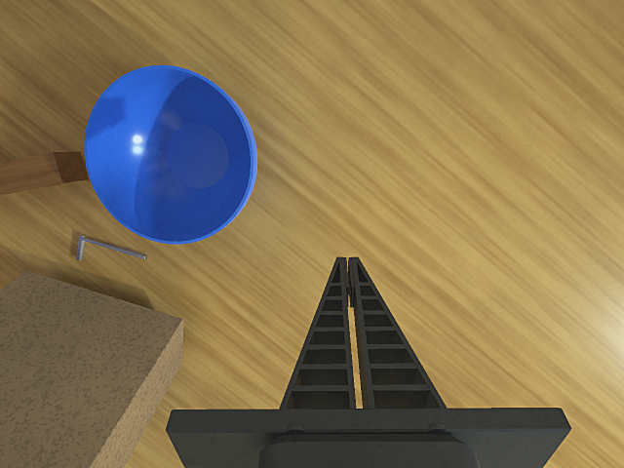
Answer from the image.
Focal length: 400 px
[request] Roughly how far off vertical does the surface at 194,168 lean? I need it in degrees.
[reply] 90
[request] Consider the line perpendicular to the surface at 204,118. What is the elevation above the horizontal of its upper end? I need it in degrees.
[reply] 56
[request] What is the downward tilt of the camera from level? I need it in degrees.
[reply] 76
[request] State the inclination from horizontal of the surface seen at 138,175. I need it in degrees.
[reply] 48
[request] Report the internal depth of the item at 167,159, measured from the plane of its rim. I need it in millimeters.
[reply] 40
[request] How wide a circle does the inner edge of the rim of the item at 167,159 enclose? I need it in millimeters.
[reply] 87
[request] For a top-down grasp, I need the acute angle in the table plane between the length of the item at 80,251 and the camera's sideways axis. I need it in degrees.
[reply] 16
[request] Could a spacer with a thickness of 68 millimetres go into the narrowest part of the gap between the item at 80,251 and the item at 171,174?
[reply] no
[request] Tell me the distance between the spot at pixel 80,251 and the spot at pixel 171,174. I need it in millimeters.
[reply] 84
